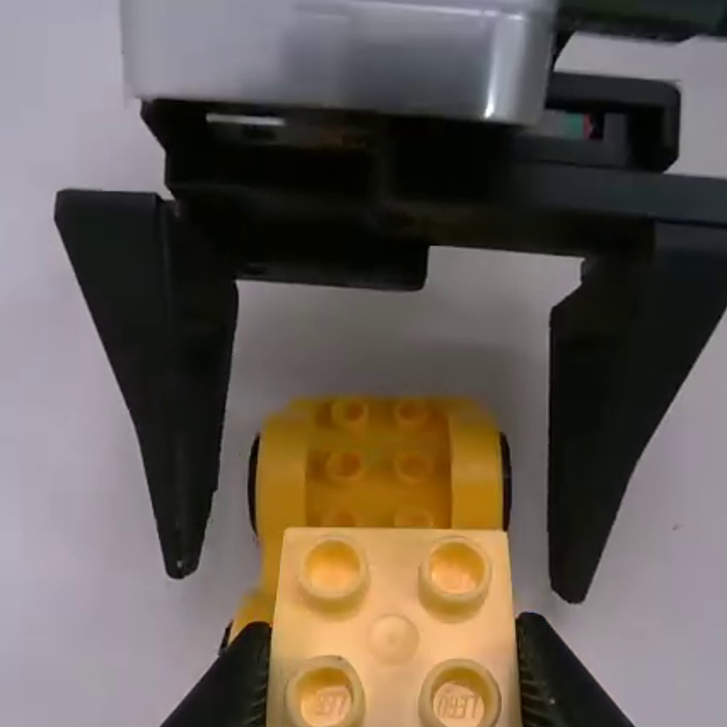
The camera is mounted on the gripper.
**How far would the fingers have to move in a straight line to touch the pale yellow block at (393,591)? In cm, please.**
1.0 cm

